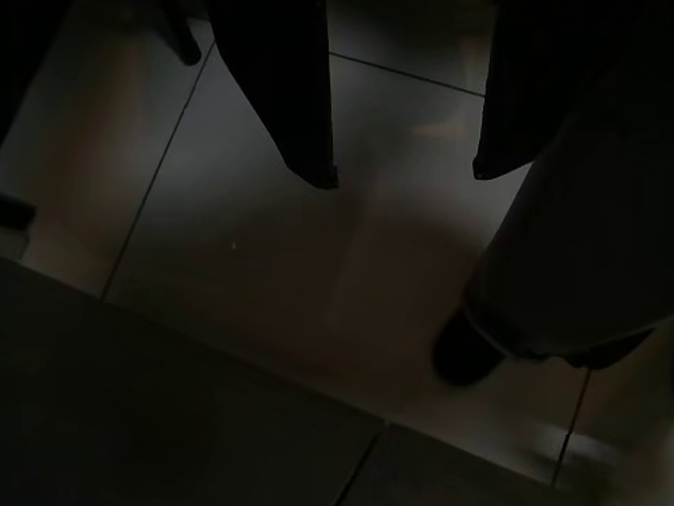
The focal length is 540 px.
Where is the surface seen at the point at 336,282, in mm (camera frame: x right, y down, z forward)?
(0, 32, 591)

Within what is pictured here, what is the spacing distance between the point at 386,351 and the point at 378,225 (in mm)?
137

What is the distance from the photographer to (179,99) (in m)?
0.667

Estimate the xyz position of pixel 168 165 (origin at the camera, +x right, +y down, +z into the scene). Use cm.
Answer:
(-20.3, -10.6, 65.5)

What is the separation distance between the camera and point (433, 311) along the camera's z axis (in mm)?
569

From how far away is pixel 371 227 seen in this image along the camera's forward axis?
1.951 ft

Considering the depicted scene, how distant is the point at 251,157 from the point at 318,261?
0.151 metres

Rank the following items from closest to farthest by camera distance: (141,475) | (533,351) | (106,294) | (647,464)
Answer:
(141,475) < (533,351) < (647,464) < (106,294)

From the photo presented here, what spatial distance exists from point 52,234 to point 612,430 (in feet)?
2.200

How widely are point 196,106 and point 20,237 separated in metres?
0.263

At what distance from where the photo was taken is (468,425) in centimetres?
54.2

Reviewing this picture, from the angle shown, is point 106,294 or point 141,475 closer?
point 141,475

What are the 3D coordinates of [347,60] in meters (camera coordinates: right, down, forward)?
(0.012, -0.229, 0.633)

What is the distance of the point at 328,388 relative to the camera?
57.0 cm

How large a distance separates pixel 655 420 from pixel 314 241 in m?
0.396

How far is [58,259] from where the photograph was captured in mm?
657

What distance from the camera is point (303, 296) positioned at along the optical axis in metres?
0.594

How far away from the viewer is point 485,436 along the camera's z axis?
0.538 meters

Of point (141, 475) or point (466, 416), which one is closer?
point (141, 475)

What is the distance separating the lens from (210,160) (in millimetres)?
645

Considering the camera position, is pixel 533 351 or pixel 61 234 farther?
pixel 61 234

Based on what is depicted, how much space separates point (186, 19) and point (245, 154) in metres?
0.205

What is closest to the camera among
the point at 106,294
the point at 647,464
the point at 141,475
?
the point at 141,475
